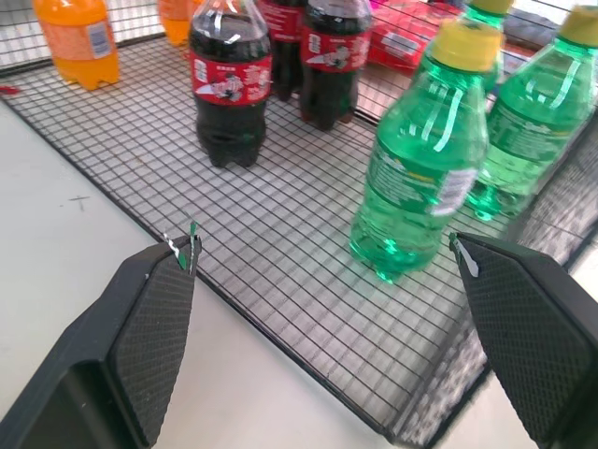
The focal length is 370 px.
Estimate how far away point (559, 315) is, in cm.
6.2
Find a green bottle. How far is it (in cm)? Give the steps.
Pixel: (426, 160)
Edge pixels: (379, 123), (484, 150)
Size in pixels = √((484 − 379)² + (150 − 123)²) = 108 px
True size ≈ 5.6 cm
Depth = focal length × true size ÷ size in pixels = 370 × 5.6 ÷ 108 = 19.2 cm
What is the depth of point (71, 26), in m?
0.334
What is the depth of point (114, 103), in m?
0.388
